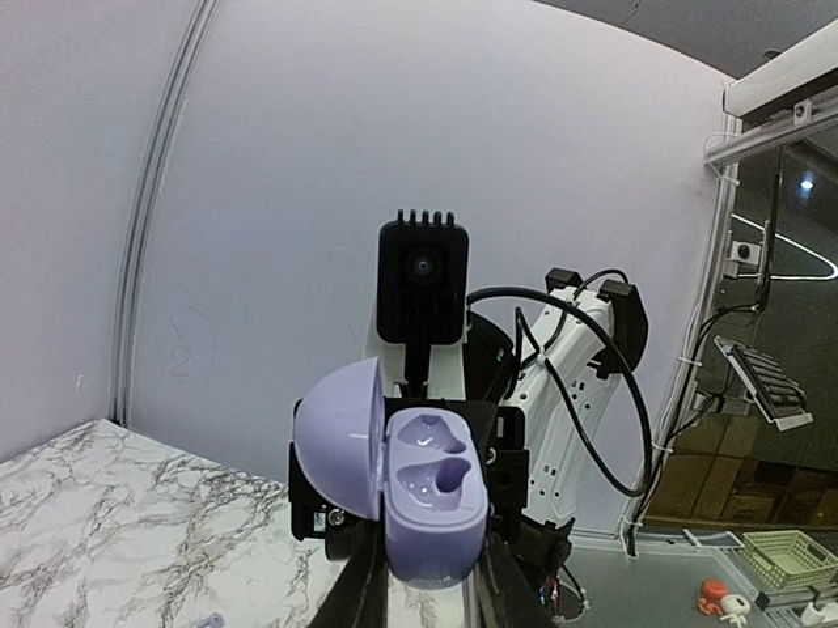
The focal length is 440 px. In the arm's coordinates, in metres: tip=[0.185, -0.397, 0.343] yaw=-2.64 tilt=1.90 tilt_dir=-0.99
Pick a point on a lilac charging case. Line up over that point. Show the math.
Lilac charging case: pixel (423, 465)
Where the gripper would land: (431, 552)
Offset right in the picture ≈ -0.007 m
Offset up in the picture ≈ -0.001 m
Picture right, in the arm's axes = (cos(yaw), sin(yaw)) = (cos(-2.64), sin(-2.64)) = (-0.877, -0.481)
Picture up, in the arm's axes = (-sin(yaw), cos(yaw)) = (0.481, -0.877)
Move = offset right × picture right + offset up × picture up = -0.007 × (-0.877, -0.481) + (-0.001) × (0.481, -0.877) = (0.006, 0.004) m
Goal = tip + move = (0.185, -0.397) + (0.006, 0.004) = (0.191, -0.393) m
Distance to move = √(0.006² + 0.004²) = 0.007 m
Lined up to begin with (within 0.02 m)? 0.007 < 0.02, so yes
